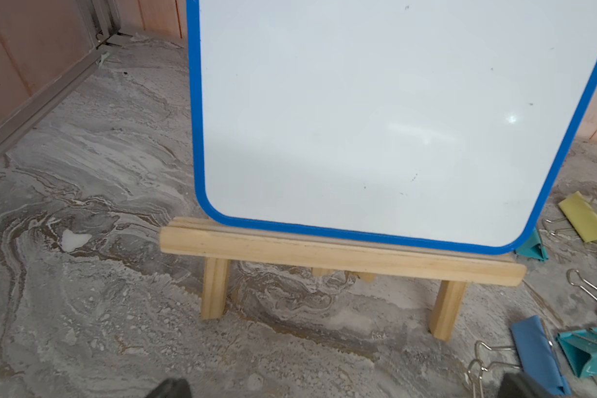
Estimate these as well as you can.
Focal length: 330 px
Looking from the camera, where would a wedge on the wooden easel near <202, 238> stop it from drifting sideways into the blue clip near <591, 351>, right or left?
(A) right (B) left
(A)

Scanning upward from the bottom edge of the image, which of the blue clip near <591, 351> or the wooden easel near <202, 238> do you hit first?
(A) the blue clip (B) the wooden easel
(A)

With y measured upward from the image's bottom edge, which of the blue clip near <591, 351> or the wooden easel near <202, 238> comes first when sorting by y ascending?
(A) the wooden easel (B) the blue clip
(B)

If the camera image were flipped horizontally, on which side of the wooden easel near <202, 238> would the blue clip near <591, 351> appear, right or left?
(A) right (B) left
(B)

